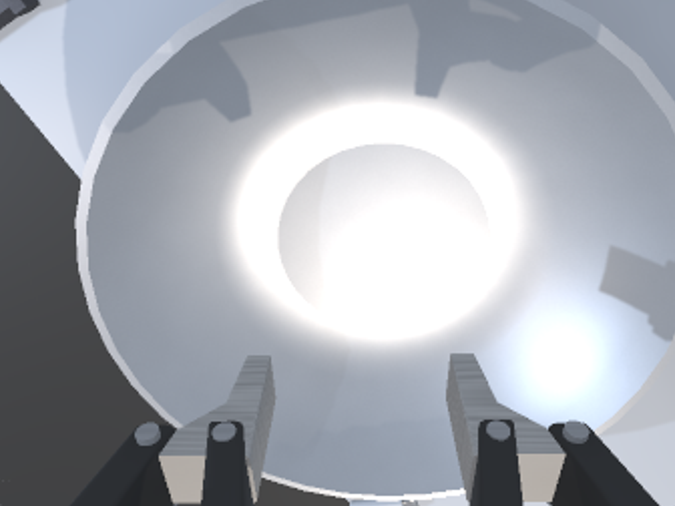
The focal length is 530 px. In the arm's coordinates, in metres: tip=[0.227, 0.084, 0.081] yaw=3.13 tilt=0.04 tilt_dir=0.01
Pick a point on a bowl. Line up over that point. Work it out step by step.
Bowl: at (392, 217)
Where the gripper would land: (367, 241)
Gap right in the picture ≈ 0.009 m
Gap up in the picture ≈ 0.009 m
Picture right, in the arm's axes = (cos(yaw), sin(yaw)) = (cos(3.13), sin(3.13)) = (-1.000, 0.012)
Picture up, in the arm's axes = (-sin(yaw), cos(yaw)) = (-0.012, -1.000)
Move = gap right × picture right + gap up × picture up = 0.009 × (-1.000, 0.012) + 0.009 × (-0.012, -1.000) = (-0.009, -0.009) m
New position = tip + move = (0.227, 0.084) + (-0.009, -0.009) = (0.218, 0.075) m
Length of the move = √((-0.009)² + (-0.009)²) = 0.013 m
Lined up before the move (within 0.02 m)? 0.013 < 0.02, so yes
